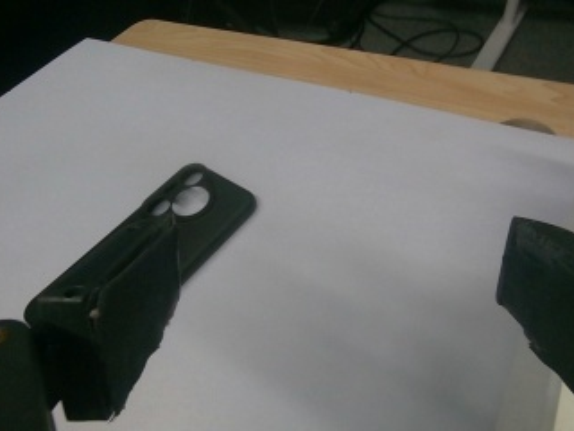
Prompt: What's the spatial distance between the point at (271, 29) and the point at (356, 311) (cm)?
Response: 148.1 centimetres

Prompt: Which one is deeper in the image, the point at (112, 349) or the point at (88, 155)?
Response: the point at (88, 155)

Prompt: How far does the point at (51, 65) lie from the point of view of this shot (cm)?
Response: 50.5 centimetres

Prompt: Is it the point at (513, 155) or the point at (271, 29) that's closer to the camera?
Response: the point at (513, 155)

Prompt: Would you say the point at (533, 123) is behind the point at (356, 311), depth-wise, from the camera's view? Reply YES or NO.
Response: YES

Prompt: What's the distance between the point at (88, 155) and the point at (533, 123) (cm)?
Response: 40.0 centimetres

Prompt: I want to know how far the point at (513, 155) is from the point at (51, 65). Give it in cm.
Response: 54.1 centimetres

